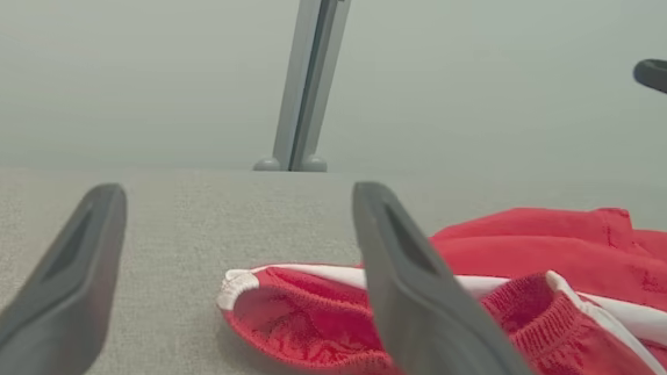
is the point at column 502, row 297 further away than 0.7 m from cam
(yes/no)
No.
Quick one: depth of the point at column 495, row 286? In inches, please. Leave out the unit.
12.7
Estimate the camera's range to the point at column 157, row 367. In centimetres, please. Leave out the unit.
28.0
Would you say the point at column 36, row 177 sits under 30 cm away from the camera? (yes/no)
No.
